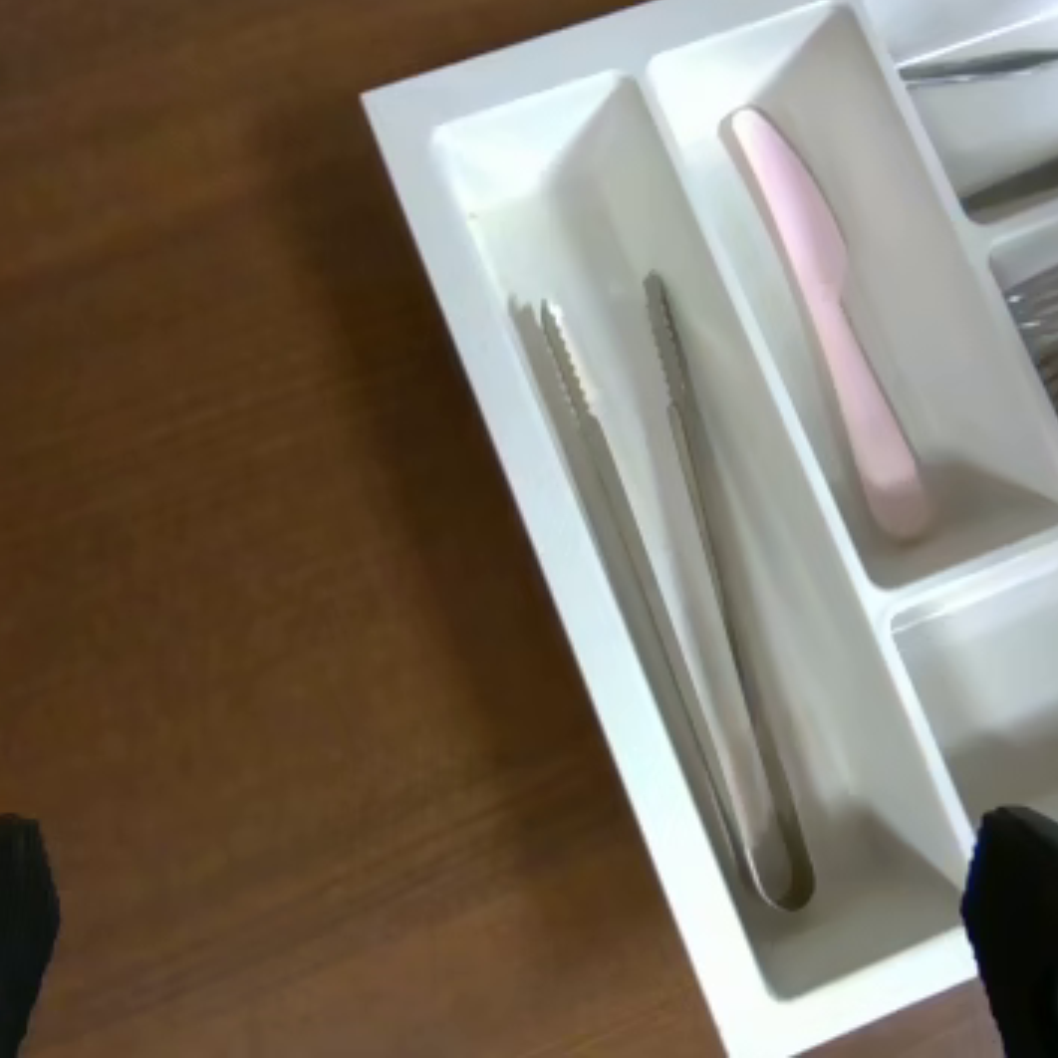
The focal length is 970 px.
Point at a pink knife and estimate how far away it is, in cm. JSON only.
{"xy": [796, 210], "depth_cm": 37.1}
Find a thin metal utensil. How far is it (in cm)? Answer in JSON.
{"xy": [748, 793], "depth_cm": 34.1}
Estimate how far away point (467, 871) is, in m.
0.340
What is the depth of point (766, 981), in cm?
29.2
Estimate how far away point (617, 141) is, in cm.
35.0
